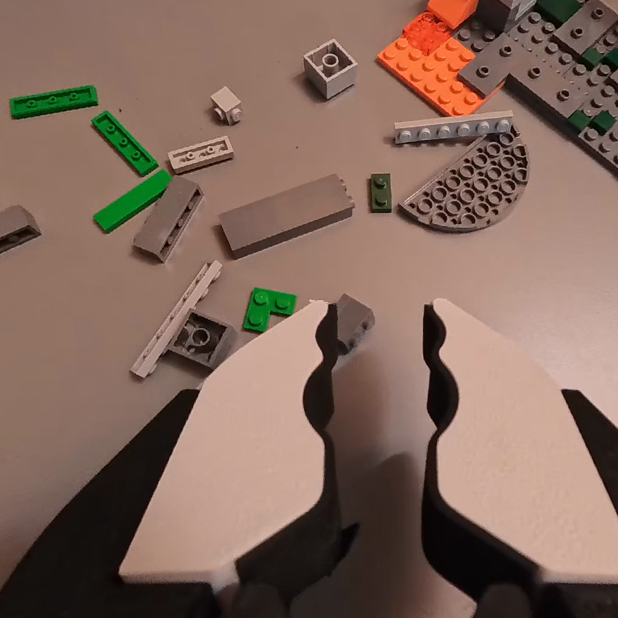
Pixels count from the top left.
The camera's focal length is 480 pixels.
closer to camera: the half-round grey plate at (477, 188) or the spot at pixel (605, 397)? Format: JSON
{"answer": "spot at pixel (605, 397)"}
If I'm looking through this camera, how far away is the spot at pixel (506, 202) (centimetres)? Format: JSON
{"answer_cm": 18.8}
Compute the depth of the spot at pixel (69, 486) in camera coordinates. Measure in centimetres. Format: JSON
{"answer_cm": 16.8}
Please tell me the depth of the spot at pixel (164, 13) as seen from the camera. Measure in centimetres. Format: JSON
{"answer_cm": 23.1}
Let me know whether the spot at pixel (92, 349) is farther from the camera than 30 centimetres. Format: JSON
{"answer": false}
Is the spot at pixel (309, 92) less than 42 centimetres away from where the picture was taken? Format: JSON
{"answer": true}
